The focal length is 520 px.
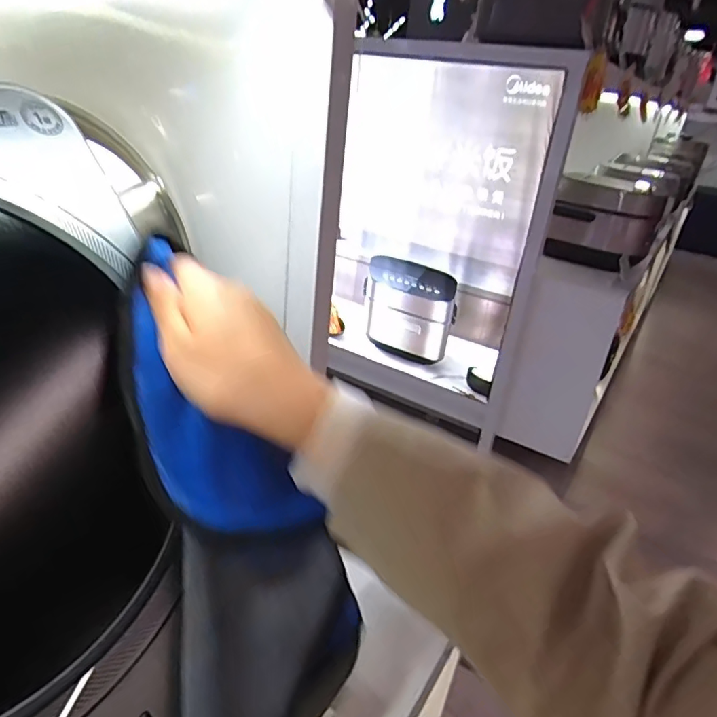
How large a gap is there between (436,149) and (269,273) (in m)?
0.855

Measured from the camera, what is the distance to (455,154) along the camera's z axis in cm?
116.4

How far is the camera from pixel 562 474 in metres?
1.368

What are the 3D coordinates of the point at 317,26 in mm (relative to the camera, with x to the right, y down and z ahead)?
(-29, -232, 366)

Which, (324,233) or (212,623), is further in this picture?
(324,233)

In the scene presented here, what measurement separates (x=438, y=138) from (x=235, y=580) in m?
1.108

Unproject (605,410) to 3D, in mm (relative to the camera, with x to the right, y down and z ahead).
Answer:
(776, 163, 1645)

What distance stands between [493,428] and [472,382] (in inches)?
5.27

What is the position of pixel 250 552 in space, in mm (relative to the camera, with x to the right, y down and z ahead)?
(-60, 108, 291)

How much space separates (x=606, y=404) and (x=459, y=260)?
79.2cm

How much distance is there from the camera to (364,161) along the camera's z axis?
1.267 m

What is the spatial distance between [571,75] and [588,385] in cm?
65.7

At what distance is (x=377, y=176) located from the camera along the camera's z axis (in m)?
1.266

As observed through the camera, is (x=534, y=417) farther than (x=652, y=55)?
No

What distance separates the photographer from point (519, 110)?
1.057 meters

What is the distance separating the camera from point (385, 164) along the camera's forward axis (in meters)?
1.250

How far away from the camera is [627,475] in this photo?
1428mm

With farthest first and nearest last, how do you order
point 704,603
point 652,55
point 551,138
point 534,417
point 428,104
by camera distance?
point 652,55
point 534,417
point 428,104
point 551,138
point 704,603

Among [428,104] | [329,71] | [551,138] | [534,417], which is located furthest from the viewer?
[534,417]

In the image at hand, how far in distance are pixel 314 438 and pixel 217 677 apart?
0.125 meters

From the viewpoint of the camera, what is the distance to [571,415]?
1.257 metres

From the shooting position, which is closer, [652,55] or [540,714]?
[540,714]

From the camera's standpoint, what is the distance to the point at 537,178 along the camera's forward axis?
1.084 meters
